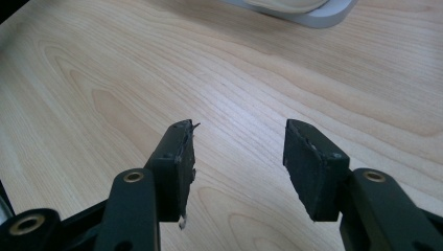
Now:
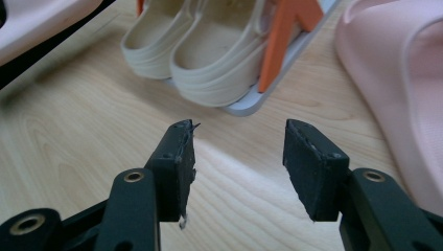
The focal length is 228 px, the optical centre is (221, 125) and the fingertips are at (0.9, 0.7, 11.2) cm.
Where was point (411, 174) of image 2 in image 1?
out of view
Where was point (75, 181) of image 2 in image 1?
[115, 106]
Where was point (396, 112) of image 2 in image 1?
out of view
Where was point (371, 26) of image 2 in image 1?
out of view
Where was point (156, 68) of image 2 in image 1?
out of view
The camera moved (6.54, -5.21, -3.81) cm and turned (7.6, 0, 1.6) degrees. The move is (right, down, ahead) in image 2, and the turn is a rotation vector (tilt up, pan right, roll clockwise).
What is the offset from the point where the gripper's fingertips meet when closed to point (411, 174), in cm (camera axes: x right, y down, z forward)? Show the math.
In image 1: out of view, so can't triangulate
Depth ≈ 16.3 cm
Right of the camera ≈ 13.8 cm
Down from the camera ≈ 3.5 cm
From the fingertips = (right, down, depth) − fingertips = (13.8, 3.5, 16.3) − (0.9, 0.7, 11.2) = (12.9, 2.8, 5.1) cm
Would closing now pinch that exact spot? no
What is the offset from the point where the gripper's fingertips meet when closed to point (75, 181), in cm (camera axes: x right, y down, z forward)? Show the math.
In image 1: (115, 106)
Lens distortion: small
With the camera's turn undone = (115, 106) rotated by (-7.6, 0, -1.6) degrees = (115, 139)
Disparity in y = 139 − 181 = -42 px
Pixels from centre = 139 − 125 = 14 px
Depth = (focal length × move down − pixels from centre × move ahead) / disparity = (228 × (-5.21) − 14 × (-3.81)) / (-42) = (-1187.88 − (-53.34)) / (-42) = -1134.54 / (-42) = 27.0 cm
Right of the camera ≈ -17.4 cm
Down from the camera ≈ 6.8 cm
From the fingertips = (right, down, depth) − fingertips = (-17.4, 6.8, 27.0) − (0.9, 0.7, 11.2) = (-18.3, 6.1, 15.8) cm
Would closing now pinch that exact spot? no
